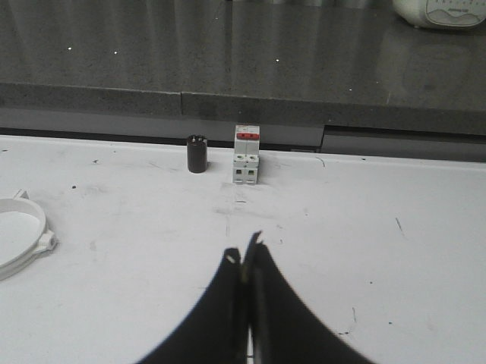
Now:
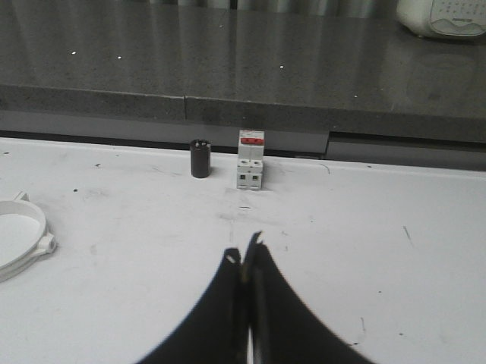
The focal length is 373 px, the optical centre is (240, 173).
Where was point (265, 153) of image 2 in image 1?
[261, 147]
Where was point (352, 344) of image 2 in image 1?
[343, 333]
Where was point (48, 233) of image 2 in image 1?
[48, 230]
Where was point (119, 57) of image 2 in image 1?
[115, 52]
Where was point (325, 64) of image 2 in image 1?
[320, 57]
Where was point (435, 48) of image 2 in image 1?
[431, 38]
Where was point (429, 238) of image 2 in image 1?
[422, 230]
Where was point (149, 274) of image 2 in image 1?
[148, 269]
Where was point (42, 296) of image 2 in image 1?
[44, 291]
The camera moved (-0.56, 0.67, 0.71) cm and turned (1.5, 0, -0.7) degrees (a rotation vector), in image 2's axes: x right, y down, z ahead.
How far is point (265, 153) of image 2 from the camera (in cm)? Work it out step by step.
In image 1: (261, 147)
Lens distortion: small
Without the rotation = (261, 147) rotated by (-1.5, 0, 0.7) degrees = (261, 157)
Parallax in x = 261 - 265 = -4 px, too small to triangulate
Depth ≈ 62.0 cm
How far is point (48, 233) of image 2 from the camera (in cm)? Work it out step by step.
In image 1: (48, 230)
Lens distortion: small
Without the rotation = (48, 230) rotated by (-1.5, 0, 0.7) degrees = (46, 238)
Parallax in y = 238 - 233 = 5 px, too small to triangulate
Depth ≈ 43.6 cm
